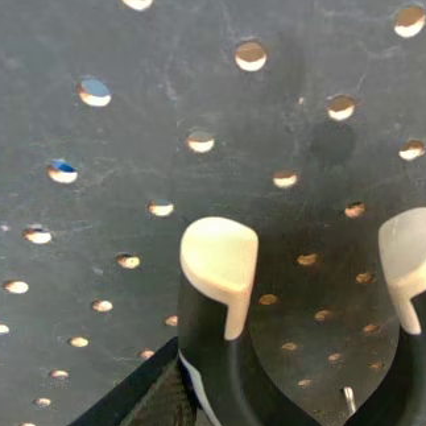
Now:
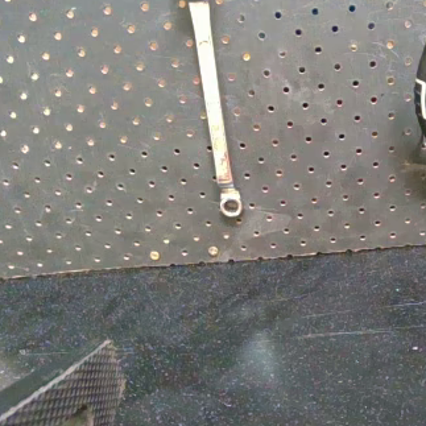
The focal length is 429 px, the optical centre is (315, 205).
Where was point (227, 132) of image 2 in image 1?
out of view
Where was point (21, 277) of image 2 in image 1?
out of view
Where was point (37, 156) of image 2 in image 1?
out of view
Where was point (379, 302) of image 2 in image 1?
out of view
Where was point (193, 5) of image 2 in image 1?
out of view
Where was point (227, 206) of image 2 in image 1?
out of view
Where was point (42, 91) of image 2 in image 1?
out of view
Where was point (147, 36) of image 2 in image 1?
out of view
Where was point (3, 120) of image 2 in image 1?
out of view
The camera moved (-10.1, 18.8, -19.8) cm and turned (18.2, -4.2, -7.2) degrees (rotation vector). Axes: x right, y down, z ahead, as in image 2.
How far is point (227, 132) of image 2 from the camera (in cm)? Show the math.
In image 1: out of view, so can't triangulate
Depth by eye ≈ 33.2 cm
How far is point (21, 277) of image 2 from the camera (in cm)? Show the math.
In image 1: out of view, so can't triangulate
Depth by eye ≈ 38.5 cm
